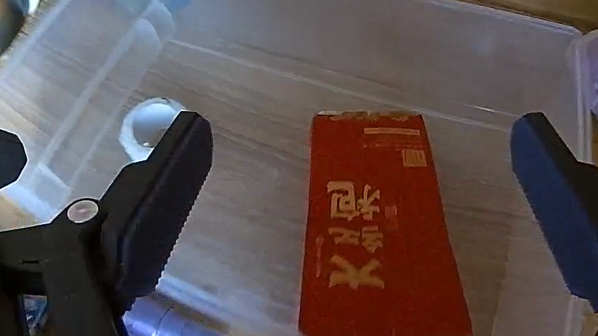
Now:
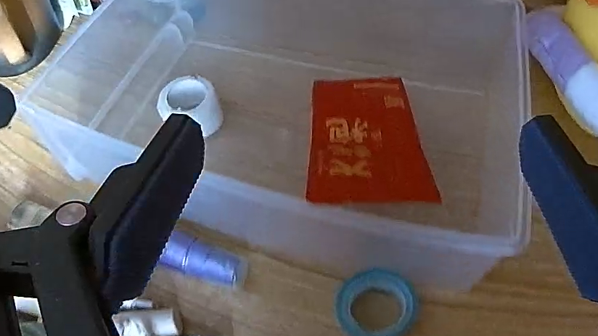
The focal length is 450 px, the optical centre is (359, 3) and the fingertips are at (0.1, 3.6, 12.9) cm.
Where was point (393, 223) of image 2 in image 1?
out of view
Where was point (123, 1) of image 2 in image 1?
out of view
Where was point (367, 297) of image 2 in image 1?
out of view
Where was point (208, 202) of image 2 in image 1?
[182, 268]
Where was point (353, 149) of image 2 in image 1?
[361, 234]
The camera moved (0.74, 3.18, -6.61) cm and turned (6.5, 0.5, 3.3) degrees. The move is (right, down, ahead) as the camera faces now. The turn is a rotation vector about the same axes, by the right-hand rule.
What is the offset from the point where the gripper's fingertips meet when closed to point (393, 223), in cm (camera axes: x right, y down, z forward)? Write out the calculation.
In image 1: out of view, so can't triangulate
Depth ~ 15.4 cm
Right of the camera ~ 1.3 cm
Down from the camera ~ 8.3 cm
Offset = (right, down, depth) - fingertips = (1.3, 8.3, 15.4) - (0.1, 3.6, 12.9) = (1.2, 4.7, 2.5) cm
Between the fingers? no
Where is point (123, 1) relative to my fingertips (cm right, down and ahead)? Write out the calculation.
In image 1: out of view, so can't triangulate
Depth ~ 26.8 cm
Right of the camera ~ -15.7 cm
Down from the camera ~ -0.1 cm
Offset = (right, down, depth) - fingertips = (-15.7, -0.1, 26.8) - (0.1, 3.6, 12.9) = (-15.8, -3.7, 13.9) cm
Between the fingers? no
